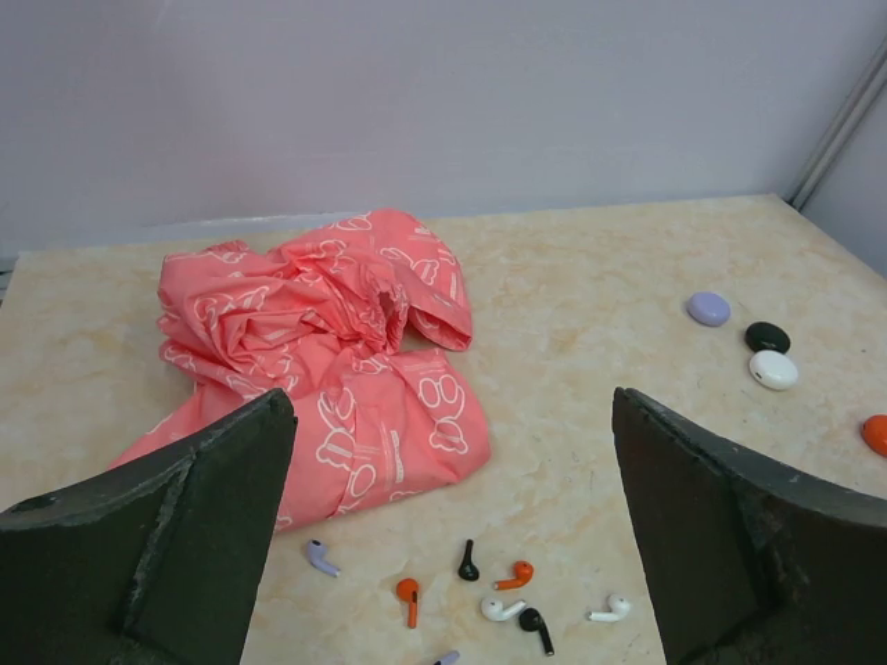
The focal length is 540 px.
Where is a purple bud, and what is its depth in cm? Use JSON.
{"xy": [318, 559], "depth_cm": 39.6}
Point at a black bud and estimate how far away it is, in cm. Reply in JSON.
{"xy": [469, 563], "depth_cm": 40.5}
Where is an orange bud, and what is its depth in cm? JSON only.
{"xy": [409, 596], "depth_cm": 38.6}
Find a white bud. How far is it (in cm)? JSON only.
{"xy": [618, 607], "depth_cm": 39.6}
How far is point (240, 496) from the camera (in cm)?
11.3
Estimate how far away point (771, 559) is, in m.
0.074
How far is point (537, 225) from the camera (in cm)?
76.0
